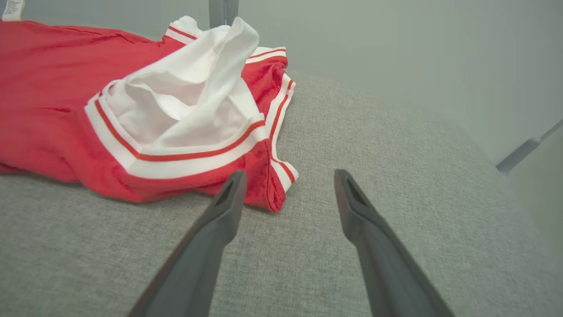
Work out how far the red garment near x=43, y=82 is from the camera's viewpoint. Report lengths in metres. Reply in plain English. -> Along the camera's viewing axis, the red garment near x=43, y=82 is 0.189 metres out.
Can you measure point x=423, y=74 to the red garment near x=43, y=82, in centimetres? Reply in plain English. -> The distance of point x=423, y=74 from the red garment near x=43, y=82 is about 70.4 centimetres.
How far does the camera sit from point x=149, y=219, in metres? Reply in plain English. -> The distance between the lens and point x=149, y=219 is 0.134 metres.
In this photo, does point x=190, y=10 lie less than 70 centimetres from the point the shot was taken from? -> yep
